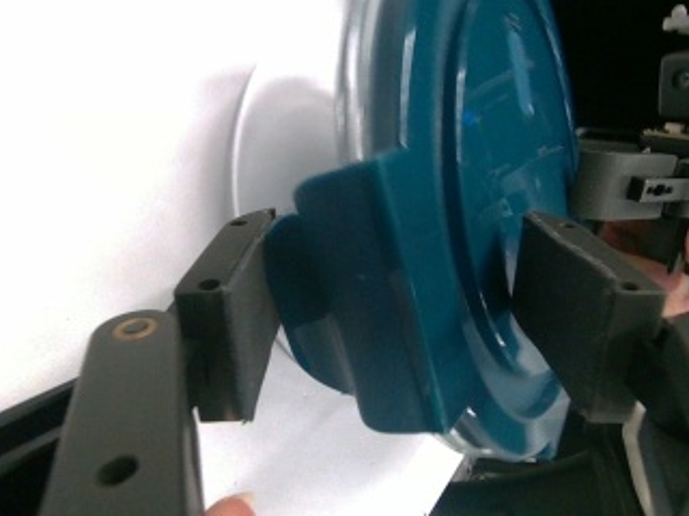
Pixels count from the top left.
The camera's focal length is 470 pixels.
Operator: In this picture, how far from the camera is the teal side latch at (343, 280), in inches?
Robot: It's roughly 3.4 inches from the lens.
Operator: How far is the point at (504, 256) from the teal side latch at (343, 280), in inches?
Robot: My estimate is 1.8 inches.
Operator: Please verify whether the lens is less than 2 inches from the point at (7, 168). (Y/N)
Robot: N
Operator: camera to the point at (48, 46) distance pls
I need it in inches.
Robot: That's 4.3 inches.
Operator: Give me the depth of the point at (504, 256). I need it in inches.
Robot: It's 4.3 inches away.
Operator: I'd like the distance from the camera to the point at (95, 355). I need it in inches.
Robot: About 2.7 inches from the camera.
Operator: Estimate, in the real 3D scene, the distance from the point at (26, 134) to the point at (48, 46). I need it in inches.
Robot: approx 0.9 inches
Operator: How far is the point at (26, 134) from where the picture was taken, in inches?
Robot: Estimated at 4.0 inches.
